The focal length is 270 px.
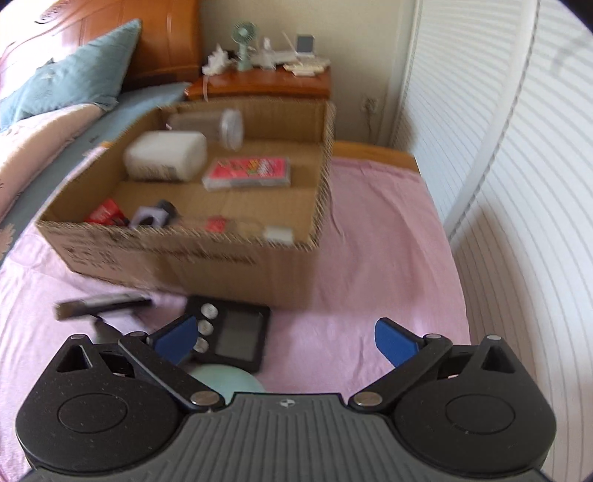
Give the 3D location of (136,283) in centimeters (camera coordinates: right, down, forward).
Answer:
(-13.0, 2.5, 21.2)

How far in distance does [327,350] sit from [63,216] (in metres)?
0.273

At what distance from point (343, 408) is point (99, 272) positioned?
244 mm

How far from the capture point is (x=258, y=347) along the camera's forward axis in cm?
18.6

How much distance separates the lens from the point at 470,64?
0.434 meters

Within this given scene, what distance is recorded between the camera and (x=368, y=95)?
106.7cm

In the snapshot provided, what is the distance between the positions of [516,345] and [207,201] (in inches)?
18.20

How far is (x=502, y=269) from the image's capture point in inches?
14.08

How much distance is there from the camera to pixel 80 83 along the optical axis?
64.4 cm

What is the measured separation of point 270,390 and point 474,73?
2.387ft

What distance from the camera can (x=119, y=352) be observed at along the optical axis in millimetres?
77

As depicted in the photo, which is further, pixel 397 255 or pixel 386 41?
pixel 386 41

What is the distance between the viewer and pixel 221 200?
0.265 metres

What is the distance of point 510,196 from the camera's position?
1.111ft

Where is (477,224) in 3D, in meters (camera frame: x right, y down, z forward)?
(0.368, -0.058, 0.445)

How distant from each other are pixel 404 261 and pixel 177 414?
0.232m

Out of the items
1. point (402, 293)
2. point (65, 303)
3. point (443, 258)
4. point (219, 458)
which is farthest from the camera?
point (443, 258)

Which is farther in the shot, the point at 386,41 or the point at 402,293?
the point at 386,41

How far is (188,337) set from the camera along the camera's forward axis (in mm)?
116

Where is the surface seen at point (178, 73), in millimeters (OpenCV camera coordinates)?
(-426, -705, 851)

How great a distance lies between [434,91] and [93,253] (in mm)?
948

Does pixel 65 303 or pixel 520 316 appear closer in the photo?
pixel 65 303

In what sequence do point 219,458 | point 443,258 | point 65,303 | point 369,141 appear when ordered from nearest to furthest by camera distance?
point 219,458
point 65,303
point 443,258
point 369,141
